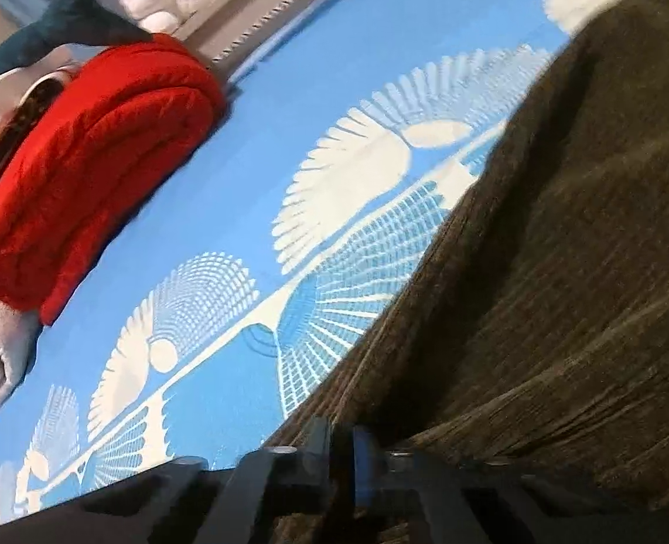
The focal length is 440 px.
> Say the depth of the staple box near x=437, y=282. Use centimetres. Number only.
Not visible
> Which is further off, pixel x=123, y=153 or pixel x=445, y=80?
pixel x=123, y=153
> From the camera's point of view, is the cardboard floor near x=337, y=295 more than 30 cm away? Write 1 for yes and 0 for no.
Not visible
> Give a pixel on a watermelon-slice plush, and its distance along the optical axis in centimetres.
Not in this picture
